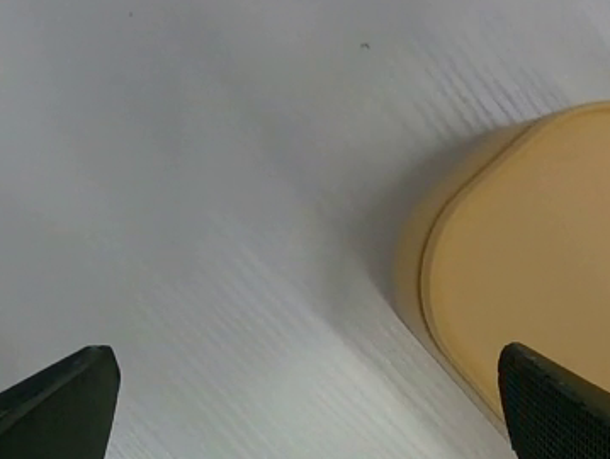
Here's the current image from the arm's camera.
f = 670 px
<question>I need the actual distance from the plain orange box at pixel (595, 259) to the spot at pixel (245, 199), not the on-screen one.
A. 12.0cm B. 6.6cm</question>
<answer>A. 12.0cm</answer>
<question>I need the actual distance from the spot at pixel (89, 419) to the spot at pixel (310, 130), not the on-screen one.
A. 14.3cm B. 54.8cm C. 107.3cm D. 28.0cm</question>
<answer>A. 14.3cm</answer>
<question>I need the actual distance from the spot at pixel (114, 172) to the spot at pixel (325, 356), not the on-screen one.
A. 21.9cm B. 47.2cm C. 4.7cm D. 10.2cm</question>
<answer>D. 10.2cm</answer>
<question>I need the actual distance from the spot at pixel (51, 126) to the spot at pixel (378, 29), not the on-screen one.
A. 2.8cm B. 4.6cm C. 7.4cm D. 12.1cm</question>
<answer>D. 12.1cm</answer>
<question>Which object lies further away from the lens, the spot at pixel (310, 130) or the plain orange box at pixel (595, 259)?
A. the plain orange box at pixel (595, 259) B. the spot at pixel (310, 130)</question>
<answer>B. the spot at pixel (310, 130)</answer>
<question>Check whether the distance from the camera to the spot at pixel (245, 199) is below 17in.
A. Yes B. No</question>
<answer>A. Yes</answer>
